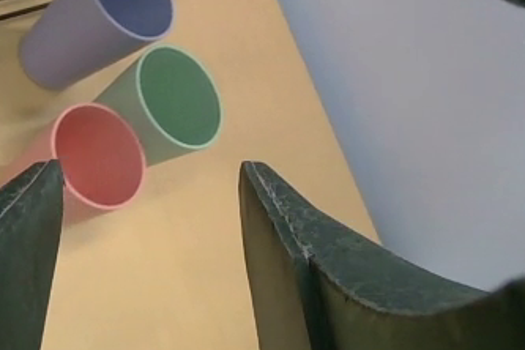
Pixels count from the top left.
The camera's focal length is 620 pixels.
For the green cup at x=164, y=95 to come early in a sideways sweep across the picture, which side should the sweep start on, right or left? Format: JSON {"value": "left"}
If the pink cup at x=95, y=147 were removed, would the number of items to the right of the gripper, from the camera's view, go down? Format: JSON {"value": "no"}
